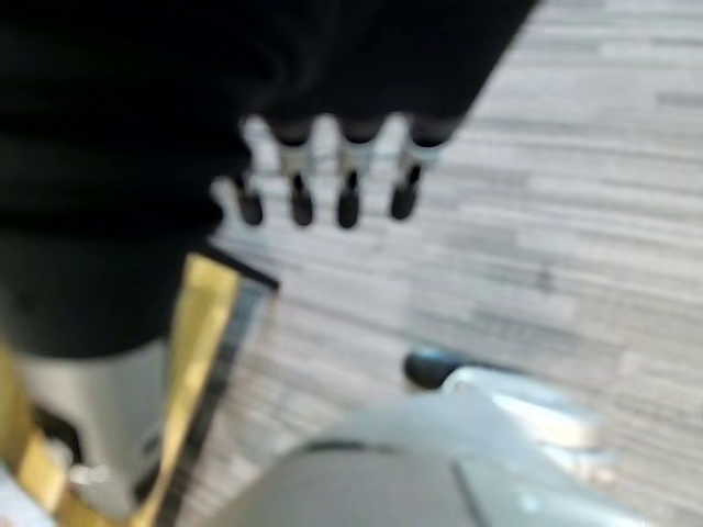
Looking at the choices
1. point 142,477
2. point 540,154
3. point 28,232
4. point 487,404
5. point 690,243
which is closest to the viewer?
point 28,232

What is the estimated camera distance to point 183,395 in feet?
1.92

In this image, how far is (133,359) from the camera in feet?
0.27

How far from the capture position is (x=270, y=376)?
67.9cm

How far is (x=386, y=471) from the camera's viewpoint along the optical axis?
0.345 feet

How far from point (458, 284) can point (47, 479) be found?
0.62 metres

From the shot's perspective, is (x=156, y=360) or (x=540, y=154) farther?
(x=540, y=154)

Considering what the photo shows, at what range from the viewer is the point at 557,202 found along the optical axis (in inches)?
23.20

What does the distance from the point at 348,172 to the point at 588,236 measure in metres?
0.58

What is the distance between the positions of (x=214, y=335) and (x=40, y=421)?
0.54 m

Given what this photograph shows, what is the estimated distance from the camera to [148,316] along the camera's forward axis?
0.08 metres

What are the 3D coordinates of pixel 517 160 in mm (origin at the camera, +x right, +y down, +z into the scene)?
(332, -218, 631)

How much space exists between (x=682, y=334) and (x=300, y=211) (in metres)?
0.61

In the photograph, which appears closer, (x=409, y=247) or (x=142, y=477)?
(x=142, y=477)

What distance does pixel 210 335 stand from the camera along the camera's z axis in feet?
2.00

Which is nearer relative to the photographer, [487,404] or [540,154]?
[487,404]

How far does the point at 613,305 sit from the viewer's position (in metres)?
0.52

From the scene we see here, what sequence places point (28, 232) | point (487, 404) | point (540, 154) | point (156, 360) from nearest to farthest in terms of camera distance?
point (28, 232)
point (156, 360)
point (487, 404)
point (540, 154)

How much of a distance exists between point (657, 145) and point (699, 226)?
0.15 metres

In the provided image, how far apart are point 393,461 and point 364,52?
112 mm

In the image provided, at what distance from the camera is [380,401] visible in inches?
23.57

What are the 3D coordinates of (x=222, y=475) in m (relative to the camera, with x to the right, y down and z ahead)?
(-0.216, 0.375, 0.667)

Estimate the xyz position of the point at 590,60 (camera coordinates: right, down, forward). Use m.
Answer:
(0.473, -0.408, 0.640)
